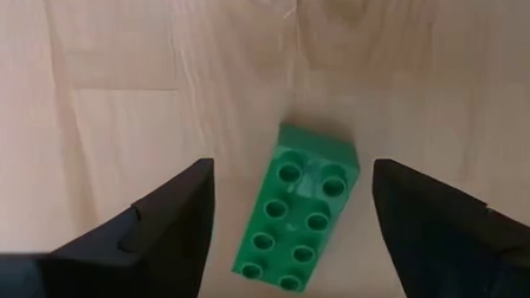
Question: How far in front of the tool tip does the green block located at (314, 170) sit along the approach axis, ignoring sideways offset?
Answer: 0.023 meters

